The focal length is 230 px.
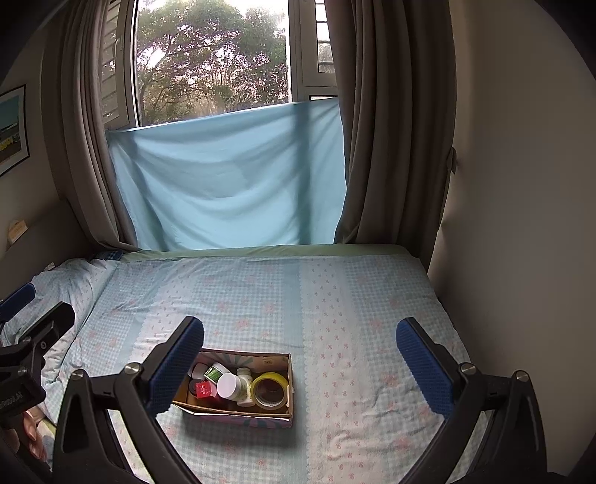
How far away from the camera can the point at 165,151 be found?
935 mm

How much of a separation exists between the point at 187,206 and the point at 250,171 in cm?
40.8

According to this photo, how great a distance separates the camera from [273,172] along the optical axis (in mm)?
1032

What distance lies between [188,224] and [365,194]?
95.1 centimetres

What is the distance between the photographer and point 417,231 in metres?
0.996

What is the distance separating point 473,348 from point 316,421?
0.669 metres

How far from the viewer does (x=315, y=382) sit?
1.799 ft

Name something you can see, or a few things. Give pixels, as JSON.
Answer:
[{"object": "box", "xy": [238, 410]}]

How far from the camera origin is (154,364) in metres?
0.072

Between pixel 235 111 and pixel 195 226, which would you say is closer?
pixel 235 111

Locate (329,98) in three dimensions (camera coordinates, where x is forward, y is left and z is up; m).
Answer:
(0.831, -0.140, 0.693)

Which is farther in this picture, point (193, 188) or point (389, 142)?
point (193, 188)

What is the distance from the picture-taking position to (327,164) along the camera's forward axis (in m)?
1.018

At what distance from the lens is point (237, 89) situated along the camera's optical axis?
2.712 feet

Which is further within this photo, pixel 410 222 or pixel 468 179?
pixel 410 222

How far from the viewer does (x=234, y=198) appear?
110.0 centimetres

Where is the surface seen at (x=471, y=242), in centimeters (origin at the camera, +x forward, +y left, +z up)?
(70.5, -67.7, 4.9)

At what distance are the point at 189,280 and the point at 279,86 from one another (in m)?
0.949
